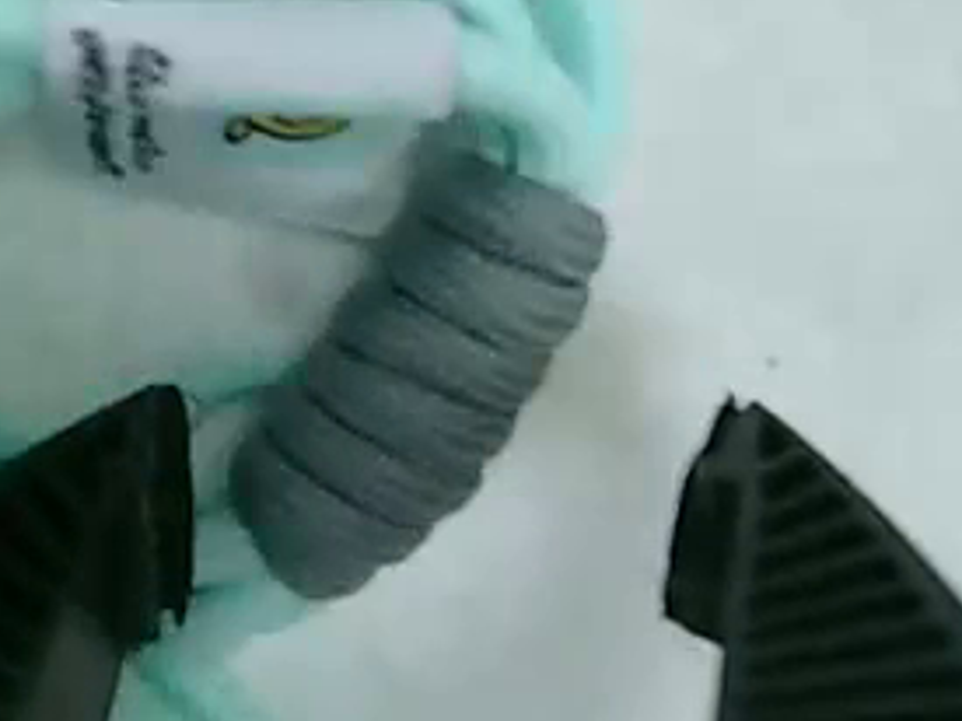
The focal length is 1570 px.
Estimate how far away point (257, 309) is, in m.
0.148
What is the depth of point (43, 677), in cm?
10.0
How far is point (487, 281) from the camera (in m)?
0.131
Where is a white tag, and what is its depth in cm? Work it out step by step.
Location: (278, 110)
Edges: (48, 105), (443, 117)
Span in pixels = √((443 - 48)² + (117 - 105)²) = 395 px
Real span ≈ 3.3 cm
Distance from the camera = focal length · real span / span in pixels = 1570 · 3.3 / 395 = 13.1 cm
